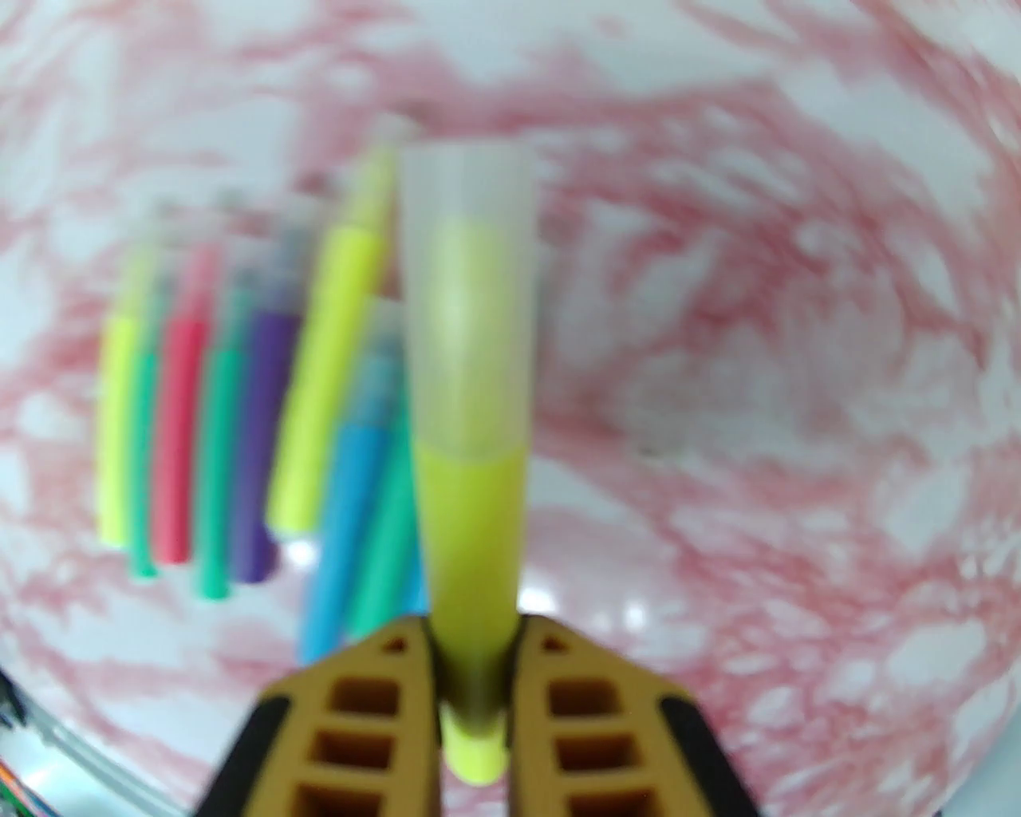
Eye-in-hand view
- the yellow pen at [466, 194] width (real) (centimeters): 1.4
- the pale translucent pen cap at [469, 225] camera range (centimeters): 5.3
